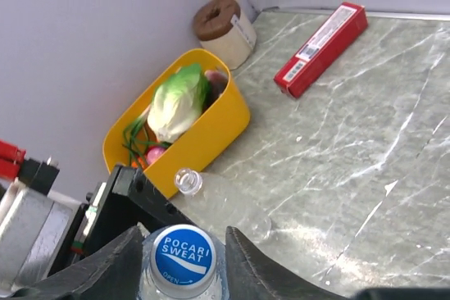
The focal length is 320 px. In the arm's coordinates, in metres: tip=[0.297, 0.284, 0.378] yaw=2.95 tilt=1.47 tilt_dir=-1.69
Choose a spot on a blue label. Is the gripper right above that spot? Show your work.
Blue label: at (183, 253)
Spot straight below the gripper: (182, 234)
Gap right in the image ≈ 0.001 m
Gap up in the image ≈ -0.010 m
Image right, in the arm's axes = (cos(yaw), sin(yaw)) = (cos(2.95), sin(2.95)) = (-0.982, 0.190)
Image up, in the arm's axes = (-sin(yaw), cos(yaw)) = (-0.190, -0.982)
Move = gap right × image right + gap up × image up = 0.001 × (-0.982, 0.190) + (-0.010) × (-0.190, -0.982) = (0.001, 0.010) m
New position = tip + move = (0.297, 0.284) + (0.001, 0.010) = (0.298, 0.294) m
Distance to move = √(0.001² + 0.010²) = 0.010 m
Lined up (within 0.02 m)? 0.010 < 0.02, so yes
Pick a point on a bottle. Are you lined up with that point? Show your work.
Bottle: at (183, 295)
Spot straight below the gripper: (182, 234)
Gap right in the image ≈ -0.004 m
Gap up in the image ≈ -0.025 m
Image right, in the arm's axes = (cos(yaw), sin(yaw)) = (cos(2.95), sin(2.95)) = (-0.982, 0.190)
Image up, in the arm's axes = (-sin(yaw), cos(yaw)) = (-0.190, -0.982)
Move = gap right × image right + gap up × image up = -0.004 × (-0.982, 0.190) + (-0.025) × (-0.190, -0.982) = (0.009, 0.024) m
New position = tip + move = (0.297, 0.284) + (0.009, 0.024) = (0.306, 0.308) m
Distance to move = √(0.009² + 0.024²) = 0.026 m
Lined up (within 0.02 m)? 0.026 ≥ 0.02, so no
